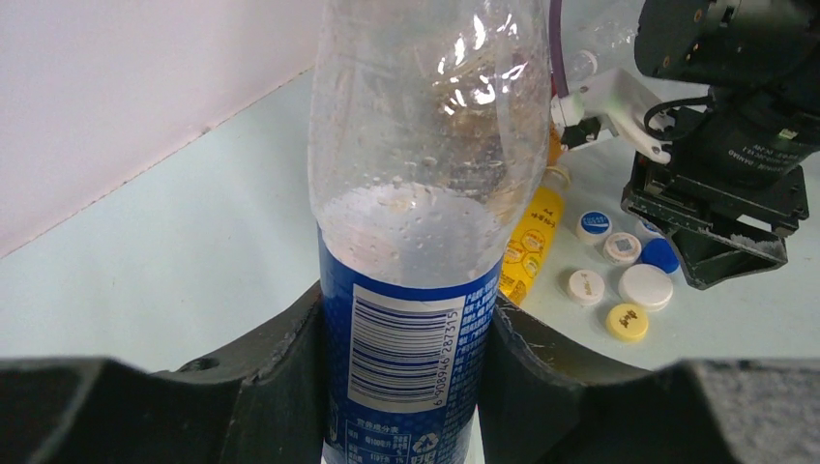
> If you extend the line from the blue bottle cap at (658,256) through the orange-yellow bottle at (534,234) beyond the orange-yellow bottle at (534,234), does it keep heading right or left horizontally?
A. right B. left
B
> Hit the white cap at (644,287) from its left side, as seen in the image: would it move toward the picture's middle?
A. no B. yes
A
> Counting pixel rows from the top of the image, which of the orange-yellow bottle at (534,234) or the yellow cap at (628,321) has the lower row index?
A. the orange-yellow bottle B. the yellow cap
A
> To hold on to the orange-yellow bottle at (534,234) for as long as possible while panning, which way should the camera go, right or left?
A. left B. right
B
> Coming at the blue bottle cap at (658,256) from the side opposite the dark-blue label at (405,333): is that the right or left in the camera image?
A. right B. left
A
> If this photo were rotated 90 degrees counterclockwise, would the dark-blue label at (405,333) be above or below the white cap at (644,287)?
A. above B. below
B
